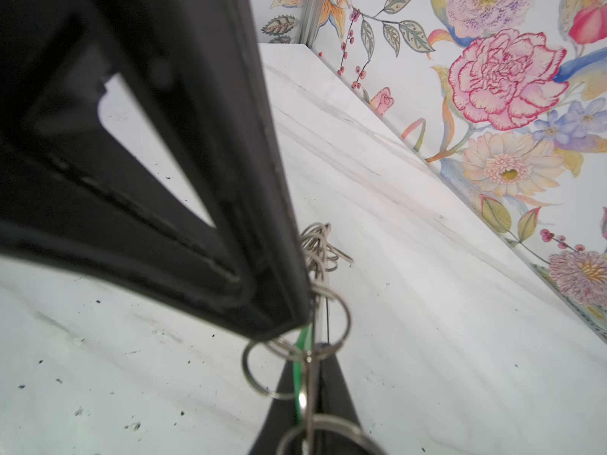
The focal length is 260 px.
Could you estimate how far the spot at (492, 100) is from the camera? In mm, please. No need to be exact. about 397 millimetres
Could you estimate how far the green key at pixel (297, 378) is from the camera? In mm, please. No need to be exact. about 77 millimetres
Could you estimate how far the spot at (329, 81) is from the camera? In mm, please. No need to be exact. about 549 millimetres
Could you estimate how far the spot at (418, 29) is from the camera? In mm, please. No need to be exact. about 446 millimetres
